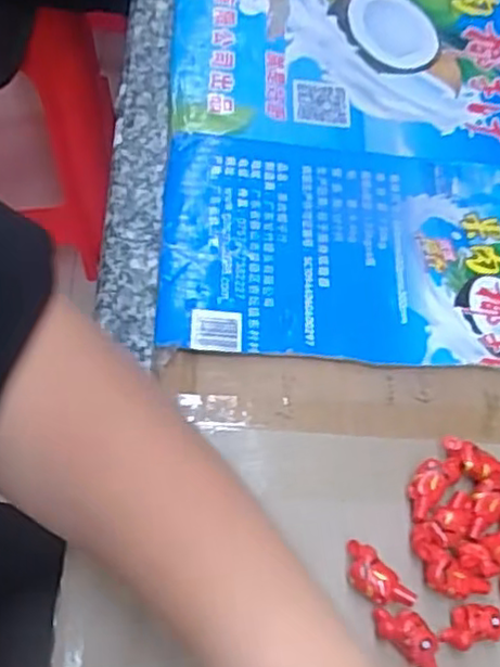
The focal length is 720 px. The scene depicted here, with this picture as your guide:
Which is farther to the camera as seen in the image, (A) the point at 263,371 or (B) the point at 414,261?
(B) the point at 414,261

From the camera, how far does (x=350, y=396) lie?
14.80 inches

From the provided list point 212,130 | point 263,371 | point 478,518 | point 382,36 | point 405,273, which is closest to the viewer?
point 478,518

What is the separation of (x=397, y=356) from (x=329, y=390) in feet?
0.14

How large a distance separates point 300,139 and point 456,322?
0.15 meters

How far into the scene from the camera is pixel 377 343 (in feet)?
1.28

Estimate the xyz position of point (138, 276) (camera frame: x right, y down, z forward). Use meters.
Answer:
(-0.062, -0.029, 0.410)

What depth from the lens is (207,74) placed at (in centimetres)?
47.9

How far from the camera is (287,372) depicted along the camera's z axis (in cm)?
37.9

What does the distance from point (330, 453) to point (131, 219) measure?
18.0 cm

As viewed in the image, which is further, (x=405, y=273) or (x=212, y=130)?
(x=212, y=130)

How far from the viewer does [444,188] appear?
0.46 meters

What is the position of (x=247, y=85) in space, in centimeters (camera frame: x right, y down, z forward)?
(-0.2, -15.0, 48.2)

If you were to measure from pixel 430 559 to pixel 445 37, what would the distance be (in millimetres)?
362

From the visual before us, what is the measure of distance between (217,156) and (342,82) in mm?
104

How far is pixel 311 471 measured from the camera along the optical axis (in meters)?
0.35

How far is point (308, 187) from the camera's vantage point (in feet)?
1.45

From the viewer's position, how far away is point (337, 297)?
40.6cm

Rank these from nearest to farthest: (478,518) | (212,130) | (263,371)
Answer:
(478,518) < (263,371) < (212,130)

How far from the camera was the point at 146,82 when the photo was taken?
48.8cm

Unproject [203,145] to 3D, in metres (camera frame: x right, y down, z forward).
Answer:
(-0.028, -0.107, 0.450)

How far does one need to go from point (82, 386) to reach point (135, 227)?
19.1 centimetres
